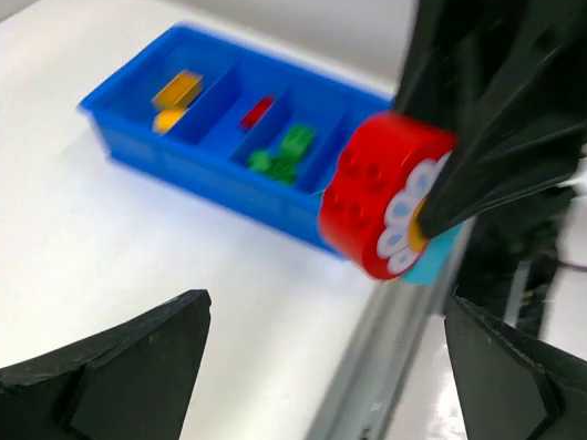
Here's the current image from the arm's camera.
Question: From this view, does the red lego at (390, 163) appear wider than 90 millimetres?
(a) No (b) Yes
Answer: a

Question: i want the red lego at (390, 163) where the blue tray at (201, 156) is. how far left/right, up/down and forward/back in camera terms?
(a) right 166 millimetres, down 69 millimetres, forward 291 millimetres (b) right 166 millimetres, up 69 millimetres, forward 291 millimetres (c) left 166 millimetres, down 69 millimetres, forward 291 millimetres (d) left 166 millimetres, up 69 millimetres, forward 291 millimetres
Answer: d

